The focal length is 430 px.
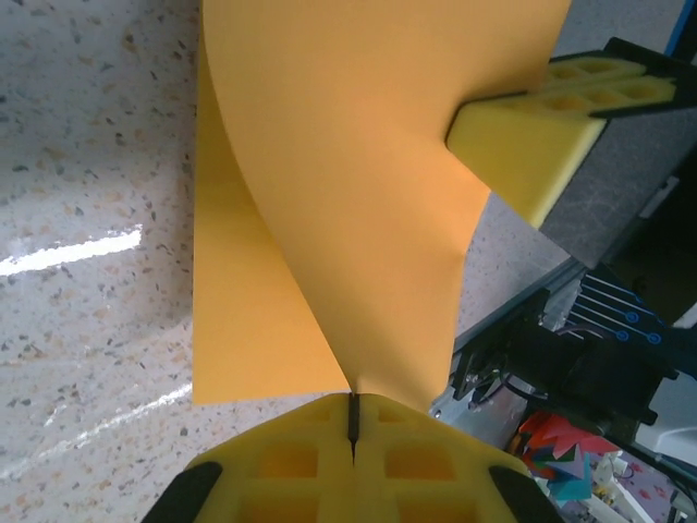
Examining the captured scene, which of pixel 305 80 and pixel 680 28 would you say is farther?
pixel 680 28

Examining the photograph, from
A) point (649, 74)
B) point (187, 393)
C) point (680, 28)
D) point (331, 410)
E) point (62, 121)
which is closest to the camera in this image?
point (331, 410)

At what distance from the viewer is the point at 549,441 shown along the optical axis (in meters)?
0.799

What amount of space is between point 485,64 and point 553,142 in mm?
30

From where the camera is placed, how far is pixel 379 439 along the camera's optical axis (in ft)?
0.229

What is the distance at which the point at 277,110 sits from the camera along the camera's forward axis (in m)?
0.109

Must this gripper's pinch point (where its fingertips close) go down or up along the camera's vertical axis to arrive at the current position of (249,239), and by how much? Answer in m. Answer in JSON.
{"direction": "up", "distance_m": 0.042}

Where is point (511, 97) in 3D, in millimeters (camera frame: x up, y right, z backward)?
(48, 48, -125)

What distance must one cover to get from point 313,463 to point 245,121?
0.082 m

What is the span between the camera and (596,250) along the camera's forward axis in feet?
0.461

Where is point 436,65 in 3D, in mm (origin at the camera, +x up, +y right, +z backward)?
(55, 25, -119)

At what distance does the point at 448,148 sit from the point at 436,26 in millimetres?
36

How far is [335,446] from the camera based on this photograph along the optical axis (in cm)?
6.8

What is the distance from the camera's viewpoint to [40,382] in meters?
0.127

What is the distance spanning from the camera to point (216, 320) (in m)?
0.159

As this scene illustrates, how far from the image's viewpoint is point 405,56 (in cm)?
11.5

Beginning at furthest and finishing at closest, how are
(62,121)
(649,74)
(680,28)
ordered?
(680,28)
(649,74)
(62,121)

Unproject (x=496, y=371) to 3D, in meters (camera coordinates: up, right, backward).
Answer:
(-0.127, 0.170, -0.486)

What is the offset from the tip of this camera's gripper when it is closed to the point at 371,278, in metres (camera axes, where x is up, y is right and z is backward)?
(0.029, 0.006, -0.043)

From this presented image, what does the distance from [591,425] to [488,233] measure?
8.42 inches

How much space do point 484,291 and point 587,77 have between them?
265mm

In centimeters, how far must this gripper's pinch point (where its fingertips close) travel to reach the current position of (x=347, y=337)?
3.9

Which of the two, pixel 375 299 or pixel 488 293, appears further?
pixel 488 293

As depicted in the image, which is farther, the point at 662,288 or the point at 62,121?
the point at 662,288

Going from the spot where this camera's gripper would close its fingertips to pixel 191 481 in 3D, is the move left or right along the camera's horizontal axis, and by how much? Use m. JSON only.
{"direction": "left", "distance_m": 0.023}

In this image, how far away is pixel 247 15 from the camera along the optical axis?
0.099 meters

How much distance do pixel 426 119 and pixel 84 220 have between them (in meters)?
0.103
